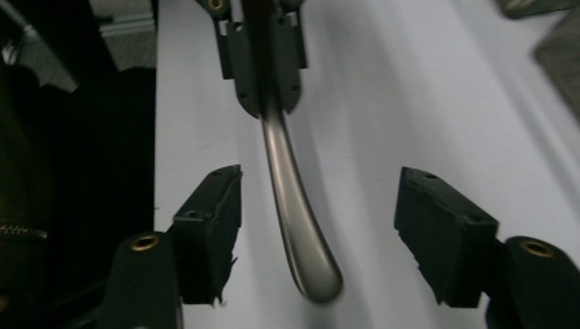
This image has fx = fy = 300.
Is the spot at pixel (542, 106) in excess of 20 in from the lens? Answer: no
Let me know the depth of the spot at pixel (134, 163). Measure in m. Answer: 0.258 m.
